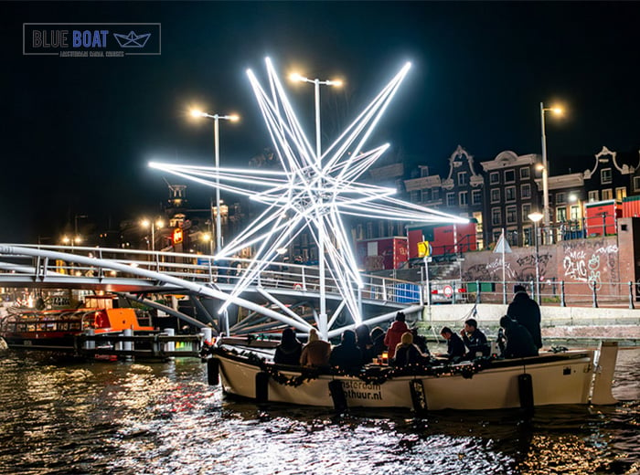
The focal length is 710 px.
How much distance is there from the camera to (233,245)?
25969mm

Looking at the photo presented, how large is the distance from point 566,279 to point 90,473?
35844 millimetres

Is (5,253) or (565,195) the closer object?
(5,253)

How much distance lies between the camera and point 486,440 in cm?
1365

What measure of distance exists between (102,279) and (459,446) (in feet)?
70.2

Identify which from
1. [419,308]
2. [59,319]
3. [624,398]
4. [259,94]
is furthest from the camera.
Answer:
[59,319]

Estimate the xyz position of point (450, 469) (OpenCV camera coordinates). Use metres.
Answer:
(2.19, 3.91, 11.87)

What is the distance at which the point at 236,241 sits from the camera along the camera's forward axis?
2519 cm

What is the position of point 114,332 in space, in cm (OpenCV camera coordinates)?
(-1291, 595, 4438)

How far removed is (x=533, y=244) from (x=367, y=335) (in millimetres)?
33998

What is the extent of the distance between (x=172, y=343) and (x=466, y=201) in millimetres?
38045

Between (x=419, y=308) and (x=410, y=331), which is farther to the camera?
(x=419, y=308)

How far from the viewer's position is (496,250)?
33406mm

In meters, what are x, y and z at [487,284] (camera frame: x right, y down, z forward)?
(11.31, 3.17, 47.56)

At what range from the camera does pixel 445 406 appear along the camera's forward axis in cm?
1622

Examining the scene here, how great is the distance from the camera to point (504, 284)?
3525 cm

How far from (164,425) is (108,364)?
1869cm

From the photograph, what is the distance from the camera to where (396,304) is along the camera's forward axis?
1548 inches

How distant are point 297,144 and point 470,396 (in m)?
11.6

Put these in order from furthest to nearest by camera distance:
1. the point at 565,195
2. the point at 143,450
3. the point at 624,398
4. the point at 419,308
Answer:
the point at 565,195 → the point at 419,308 → the point at 624,398 → the point at 143,450

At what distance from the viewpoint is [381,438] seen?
47.6 ft

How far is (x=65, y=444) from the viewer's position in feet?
48.8

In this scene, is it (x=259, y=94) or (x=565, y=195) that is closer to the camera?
(x=259, y=94)
